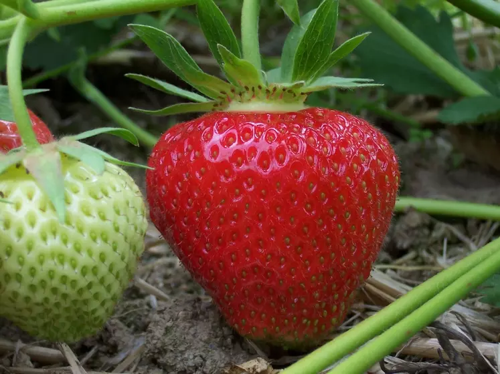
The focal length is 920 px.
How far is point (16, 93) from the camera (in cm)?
13.9
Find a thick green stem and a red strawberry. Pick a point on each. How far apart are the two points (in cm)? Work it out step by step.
Thick green stem: at (19, 85), depth ≈ 14.0 cm
Red strawberry: at (275, 214), depth ≈ 14.7 cm
Offset in the image plane ≈ 4.4 cm
Depth offset = 14.7 - 14.0 = 0.7 cm
Straight-line distance = √(offset in the image plane² + depth offset²) = √(4.4² + 0.7²) = 4.5 cm
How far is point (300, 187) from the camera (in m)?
0.15
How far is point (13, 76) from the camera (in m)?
0.14
